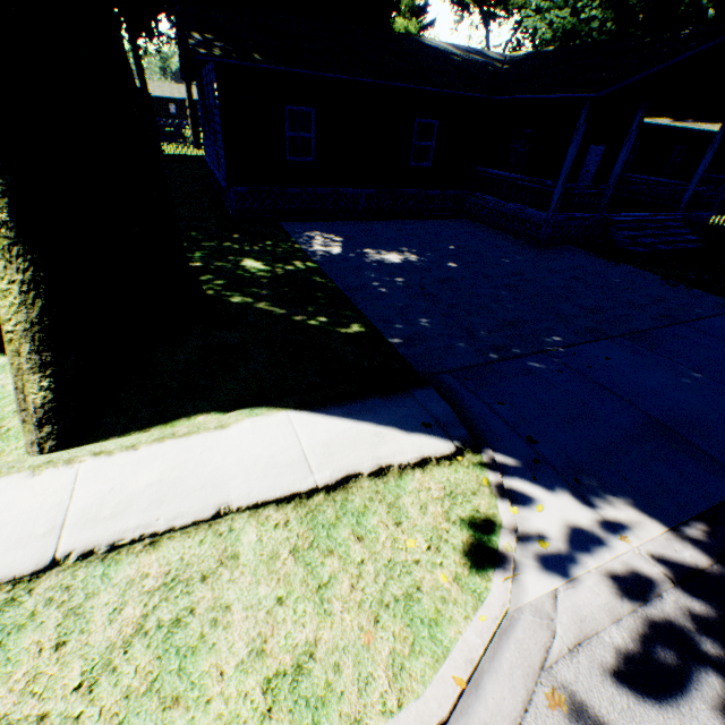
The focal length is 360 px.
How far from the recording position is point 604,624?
115 inches

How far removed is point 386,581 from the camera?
118 inches

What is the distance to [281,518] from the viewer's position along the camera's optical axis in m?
3.41

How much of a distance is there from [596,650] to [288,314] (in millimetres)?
6306

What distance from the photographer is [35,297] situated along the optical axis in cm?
400

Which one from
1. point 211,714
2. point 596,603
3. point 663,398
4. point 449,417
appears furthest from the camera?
point 663,398

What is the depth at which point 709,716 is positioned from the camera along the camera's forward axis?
2502 mm

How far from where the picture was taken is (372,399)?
16.4 feet

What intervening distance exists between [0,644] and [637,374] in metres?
8.21

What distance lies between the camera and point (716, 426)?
201 inches

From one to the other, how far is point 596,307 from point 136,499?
9.68 meters

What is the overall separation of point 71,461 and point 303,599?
284cm

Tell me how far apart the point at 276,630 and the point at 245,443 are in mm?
1949

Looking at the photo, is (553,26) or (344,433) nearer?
(344,433)

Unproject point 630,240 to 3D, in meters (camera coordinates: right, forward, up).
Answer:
(9.86, 13.34, 4.48)

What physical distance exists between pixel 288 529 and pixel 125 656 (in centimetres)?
135

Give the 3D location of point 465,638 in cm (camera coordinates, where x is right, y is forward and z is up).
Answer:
(77, 271, -206)

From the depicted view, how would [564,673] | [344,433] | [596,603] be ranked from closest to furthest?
1. [564,673]
2. [596,603]
3. [344,433]

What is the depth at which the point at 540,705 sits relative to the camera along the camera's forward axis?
248 centimetres

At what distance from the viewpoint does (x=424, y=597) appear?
292 centimetres

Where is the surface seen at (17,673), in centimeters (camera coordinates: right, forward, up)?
(-225, 236, -202)

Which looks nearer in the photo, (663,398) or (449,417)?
(449,417)

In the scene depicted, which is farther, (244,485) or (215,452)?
(215,452)
